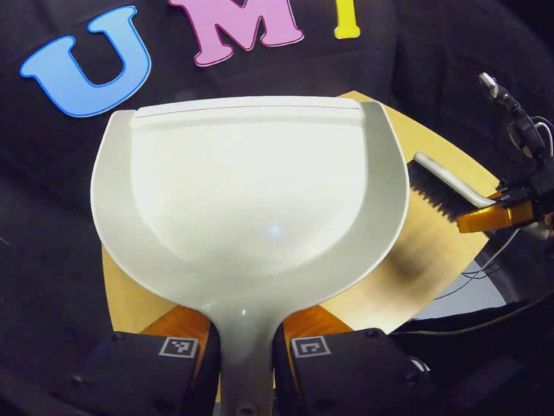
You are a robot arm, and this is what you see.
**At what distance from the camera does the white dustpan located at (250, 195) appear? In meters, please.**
0.147 m

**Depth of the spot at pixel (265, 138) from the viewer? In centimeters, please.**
14.8 cm

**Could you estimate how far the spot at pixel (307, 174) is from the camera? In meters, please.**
0.151 m

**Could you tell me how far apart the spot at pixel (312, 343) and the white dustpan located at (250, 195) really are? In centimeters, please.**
10.2 cm

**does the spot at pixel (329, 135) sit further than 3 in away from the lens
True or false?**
true

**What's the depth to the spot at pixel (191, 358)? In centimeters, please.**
6.1 cm

